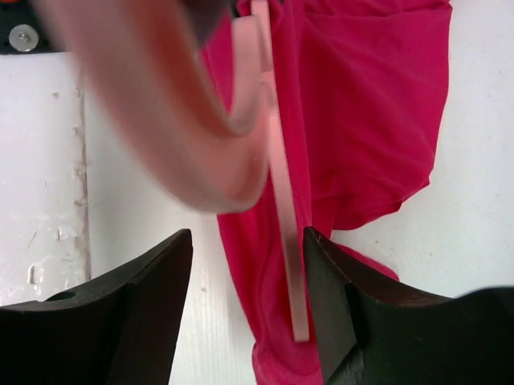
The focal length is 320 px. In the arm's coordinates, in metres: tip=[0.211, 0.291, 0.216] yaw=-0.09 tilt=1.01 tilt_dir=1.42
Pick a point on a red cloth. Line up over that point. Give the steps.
Red cloth: at (369, 105)
Spot straight below the gripper: (237, 236)
Error right in the image ≈ 0.135 m
Error up in the image ≈ 0.133 m
Image right, in the arm's axes = (cos(yaw), sin(yaw)) = (cos(-0.09), sin(-0.09)) = (0.996, -0.090)
Image up, in the arm's axes = (-sin(yaw), cos(yaw)) = (0.090, 0.996)
Move = error right × image right + error up × image up = 0.135 × (0.996, -0.090) + 0.133 × (0.090, 0.996) = (0.146, 0.120) m
Target = tip + move = (0.211, 0.291) + (0.146, 0.120) = (0.357, 0.411) m
Distance to move = √(0.146² + 0.120²) = 0.189 m
Already lined up (within 0.02 m)? 0.189 ≥ 0.02, so no
